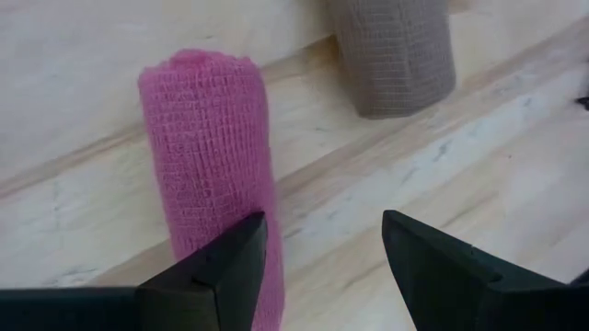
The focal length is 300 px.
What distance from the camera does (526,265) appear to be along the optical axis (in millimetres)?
161

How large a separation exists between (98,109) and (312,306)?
121 mm

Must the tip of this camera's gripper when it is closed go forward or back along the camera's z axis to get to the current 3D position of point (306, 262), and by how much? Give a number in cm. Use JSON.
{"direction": "forward", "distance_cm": 2.4}

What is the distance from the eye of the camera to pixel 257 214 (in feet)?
0.334

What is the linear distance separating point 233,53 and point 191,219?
0.198 feet

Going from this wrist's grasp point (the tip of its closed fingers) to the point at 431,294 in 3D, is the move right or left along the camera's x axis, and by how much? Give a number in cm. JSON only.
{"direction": "right", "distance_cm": 2.4}

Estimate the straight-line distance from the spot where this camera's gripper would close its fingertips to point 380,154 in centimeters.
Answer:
4.1

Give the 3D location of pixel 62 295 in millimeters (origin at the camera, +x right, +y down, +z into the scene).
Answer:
(-27, 15, 34)

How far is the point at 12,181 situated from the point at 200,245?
0.071 metres

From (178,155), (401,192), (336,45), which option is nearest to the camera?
(178,155)

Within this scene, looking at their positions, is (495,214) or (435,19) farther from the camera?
(495,214)

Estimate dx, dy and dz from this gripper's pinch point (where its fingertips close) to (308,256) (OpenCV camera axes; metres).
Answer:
(-0.005, 0.020, 0.024)

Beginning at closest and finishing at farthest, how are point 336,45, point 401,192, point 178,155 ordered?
point 178,155 → point 336,45 → point 401,192

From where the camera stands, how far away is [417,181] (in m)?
0.136

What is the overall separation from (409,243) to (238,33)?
90 mm

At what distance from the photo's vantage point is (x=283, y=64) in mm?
112

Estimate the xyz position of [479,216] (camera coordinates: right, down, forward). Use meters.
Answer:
(0.091, 0.024, 0.147)

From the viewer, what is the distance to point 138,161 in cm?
11.0

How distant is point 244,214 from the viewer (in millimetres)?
100

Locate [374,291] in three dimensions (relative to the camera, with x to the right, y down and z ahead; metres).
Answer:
(0.038, 0.060, 0.145)

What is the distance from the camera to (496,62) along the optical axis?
0.428 ft

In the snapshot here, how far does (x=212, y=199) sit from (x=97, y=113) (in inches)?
2.07

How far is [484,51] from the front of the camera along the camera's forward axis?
0.128 meters

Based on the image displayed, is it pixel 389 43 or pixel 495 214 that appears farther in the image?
pixel 495 214

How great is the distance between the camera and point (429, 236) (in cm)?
8.1

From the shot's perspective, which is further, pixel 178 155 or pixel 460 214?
pixel 460 214
